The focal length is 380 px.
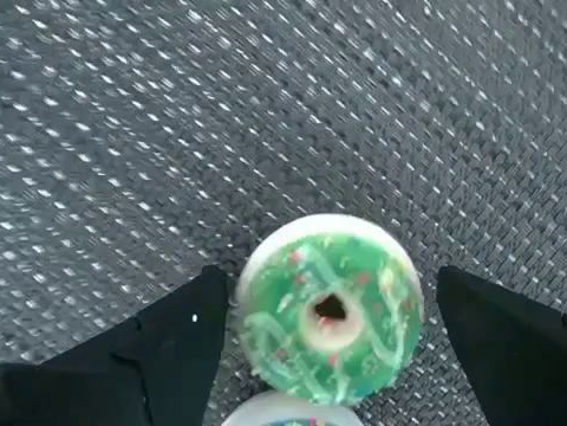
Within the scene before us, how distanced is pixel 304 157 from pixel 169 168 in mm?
35

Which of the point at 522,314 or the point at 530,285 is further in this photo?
the point at 530,285

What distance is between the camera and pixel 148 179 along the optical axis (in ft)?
0.333

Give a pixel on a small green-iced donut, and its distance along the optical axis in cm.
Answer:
(331, 312), 9.3 cm

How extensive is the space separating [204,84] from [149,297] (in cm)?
5.8

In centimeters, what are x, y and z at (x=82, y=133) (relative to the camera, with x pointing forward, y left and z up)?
(10.1, 5.2, 2.0)

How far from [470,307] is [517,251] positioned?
0.088 ft

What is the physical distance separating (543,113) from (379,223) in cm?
5.1

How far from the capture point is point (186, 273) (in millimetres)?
104

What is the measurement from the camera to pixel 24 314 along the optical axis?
0.352 ft

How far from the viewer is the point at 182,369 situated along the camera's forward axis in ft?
0.242

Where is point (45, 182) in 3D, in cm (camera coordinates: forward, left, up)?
(10.2, 6.2, 0.8)

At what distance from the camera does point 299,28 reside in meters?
0.096

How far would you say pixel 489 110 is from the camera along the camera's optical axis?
0.097 meters

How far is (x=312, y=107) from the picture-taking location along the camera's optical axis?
0.098m

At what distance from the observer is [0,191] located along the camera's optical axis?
103 mm

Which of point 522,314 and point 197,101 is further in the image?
point 197,101
